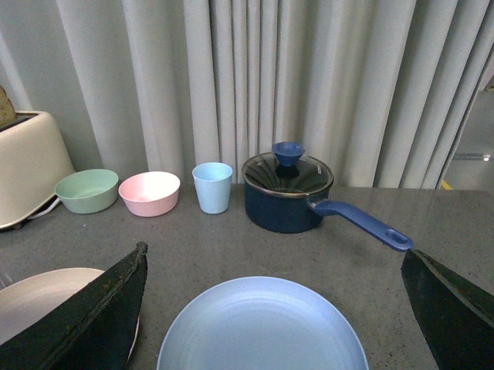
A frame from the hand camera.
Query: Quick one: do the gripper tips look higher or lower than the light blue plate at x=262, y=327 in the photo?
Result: The gripper tips are higher in the photo.
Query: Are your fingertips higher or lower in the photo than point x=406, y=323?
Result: In the photo, the fingertips appear higher than point x=406, y=323.
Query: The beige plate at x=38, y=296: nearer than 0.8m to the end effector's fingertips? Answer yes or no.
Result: yes
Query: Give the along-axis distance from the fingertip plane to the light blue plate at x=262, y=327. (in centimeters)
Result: The light blue plate at x=262, y=327: 17.0cm.
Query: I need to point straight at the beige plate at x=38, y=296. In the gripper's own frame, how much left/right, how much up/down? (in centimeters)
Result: It's 28.7cm left and 25.9cm down.
